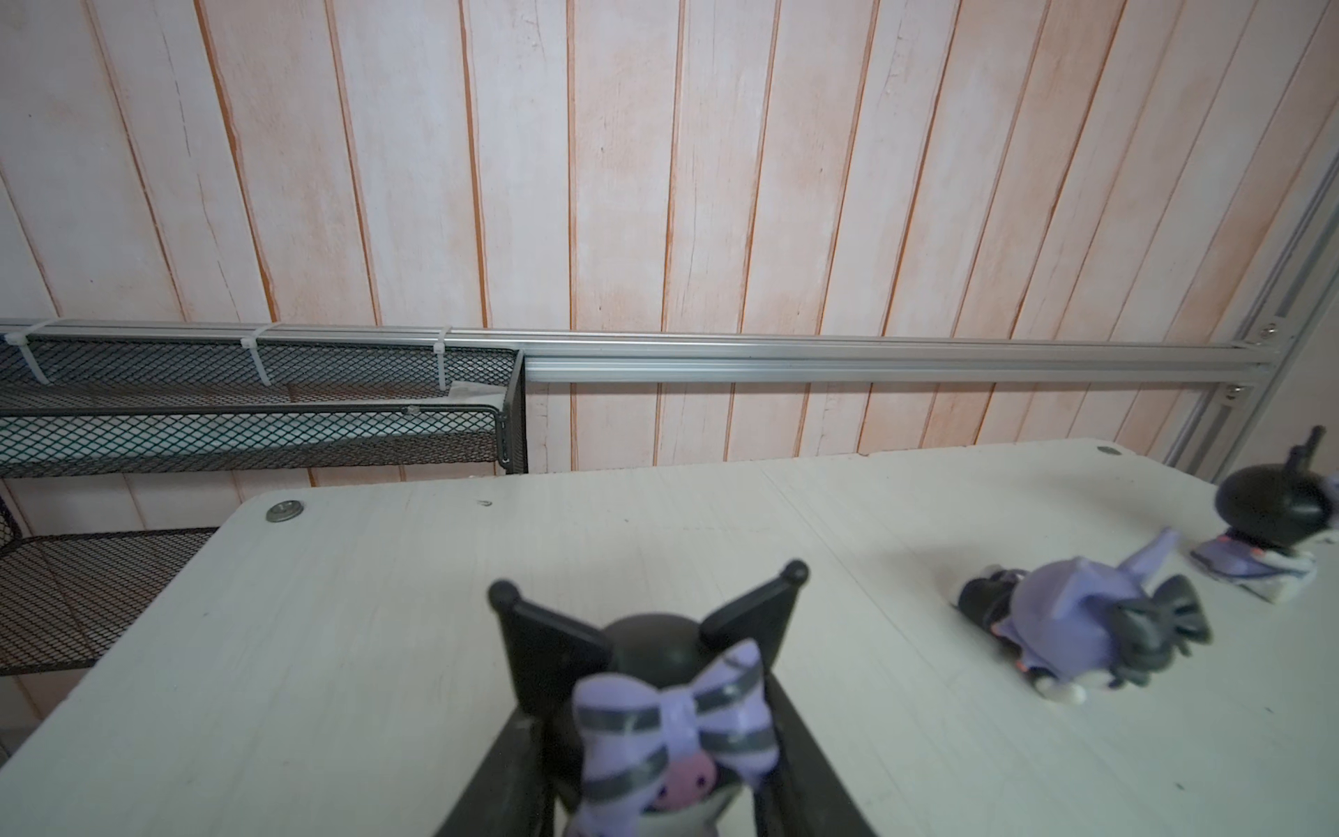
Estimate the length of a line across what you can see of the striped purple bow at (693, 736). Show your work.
Real span ≈ 2.7 cm
Opposite edges: (584, 762), (771, 718)
Span in the image = √((771 − 584)² + (762 − 718)²) = 192 px
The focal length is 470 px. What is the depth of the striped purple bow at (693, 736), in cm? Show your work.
Distance = focal length × real span / span in the image = 470 × 2.7 / 192 = 6.6 cm
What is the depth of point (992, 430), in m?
0.48
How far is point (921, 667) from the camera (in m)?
0.14
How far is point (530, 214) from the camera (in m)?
0.33
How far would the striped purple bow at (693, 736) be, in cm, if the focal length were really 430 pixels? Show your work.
Distance = focal length × real span / span in the image = 430 × 2.7 / 192 = 6.0 cm
